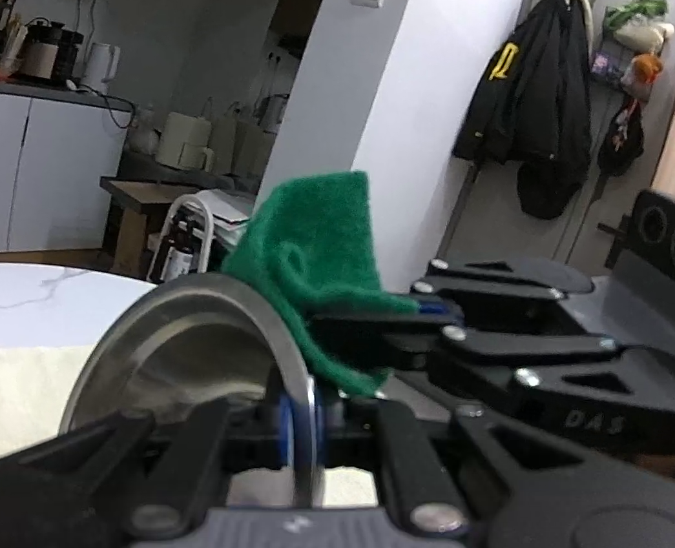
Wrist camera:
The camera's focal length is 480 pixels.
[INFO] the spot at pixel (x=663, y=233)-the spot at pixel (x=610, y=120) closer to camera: the spot at pixel (x=663, y=233)
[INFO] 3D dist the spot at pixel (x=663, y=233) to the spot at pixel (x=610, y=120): 5.5 feet
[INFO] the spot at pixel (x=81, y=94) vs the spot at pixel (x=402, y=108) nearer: the spot at pixel (x=402, y=108)
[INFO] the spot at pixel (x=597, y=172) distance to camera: 5.2 feet
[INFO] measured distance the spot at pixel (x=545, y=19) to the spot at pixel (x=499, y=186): 2.3 feet
